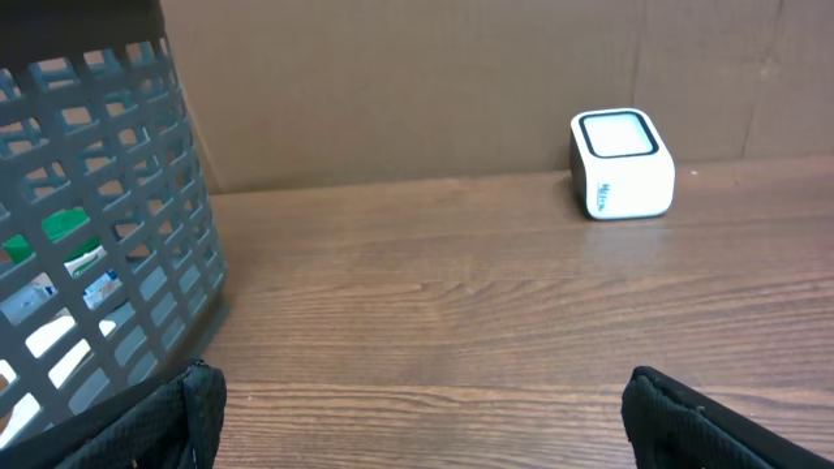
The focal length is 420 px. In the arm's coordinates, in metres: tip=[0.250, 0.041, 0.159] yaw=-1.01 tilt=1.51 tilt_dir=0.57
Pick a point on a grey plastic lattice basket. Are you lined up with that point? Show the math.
Grey plastic lattice basket: at (97, 137)
Where the gripper would land if it went straight down: below the image
Error right in the image ~ -0.184 m
Error up in the image ~ 0.173 m
Image right, in the arm's axes = (cos(yaw), sin(yaw)) = (cos(-1.01), sin(-1.01)) = (0.532, -0.847)
Image up, in the arm's axes = (-sin(yaw), cos(yaw)) = (0.847, 0.532)
Move = error right * image right + error up * image up = -0.184 * (0.532, -0.847) + 0.173 * (0.847, 0.532) = (0.049, 0.248) m
Target = tip + move = (0.250, 0.041) + (0.049, 0.248) = (0.299, 0.289) m
Distance to move = sqrt(0.049**2 + 0.248**2) = 0.253 m
Lined up (within 0.02 m)? 0.253 >= 0.02, so no
